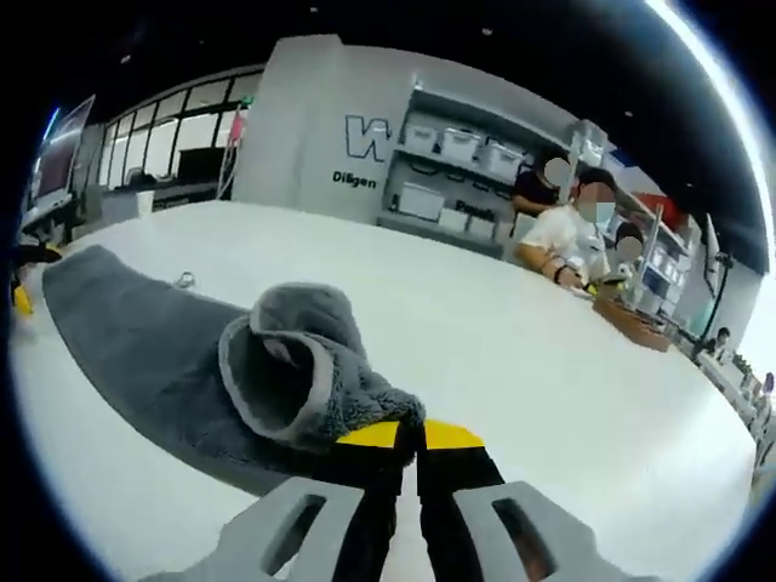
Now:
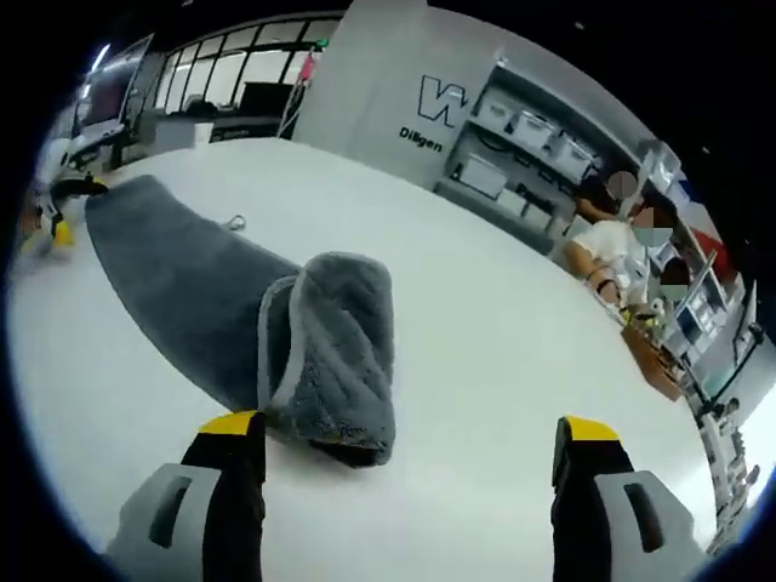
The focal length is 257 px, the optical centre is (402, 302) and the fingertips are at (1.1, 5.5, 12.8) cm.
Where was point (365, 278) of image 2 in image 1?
[321, 304]
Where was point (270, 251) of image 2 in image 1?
[222, 301]
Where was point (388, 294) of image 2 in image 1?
[349, 316]
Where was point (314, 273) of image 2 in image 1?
[270, 308]
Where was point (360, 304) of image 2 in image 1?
[323, 332]
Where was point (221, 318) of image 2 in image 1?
[182, 371]
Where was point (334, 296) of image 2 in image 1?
[295, 327]
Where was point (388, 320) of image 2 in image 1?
[356, 342]
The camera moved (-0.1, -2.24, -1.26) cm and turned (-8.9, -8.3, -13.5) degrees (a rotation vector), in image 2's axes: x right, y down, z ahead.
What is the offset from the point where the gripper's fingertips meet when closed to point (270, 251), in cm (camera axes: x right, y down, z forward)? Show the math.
Same point in image 1: (222, 301)
Lens distortion: noticeable, but triangulation still works here
With the camera's turn undone = (222, 301) rotated by (8.9, 8.3, 13.5) degrees = (278, 227)
Parallax in y = 227 - 251 = -24 px
Pixels from centre = 227 - 302 = -75 px
Depth = (focal length * move down - pixels from centre * move ahead) / parallax = (257 * (-2.24) - (-75) * (-1.26)) / (-24) = (-575.68 - 94.5) / (-24) = -670.18 / (-24) = 27.9 cm
Right of the camera ≈ -16.0 cm
Down from the camera ≈ -6.2 cm
Offset = (right, down, depth) - fingertips = (-16.0, -6.2, 27.9) - (1.1, 5.5, 12.8) = (-17.1, -11.7, 15.1) cm
Is that point where the fingertips would close? no
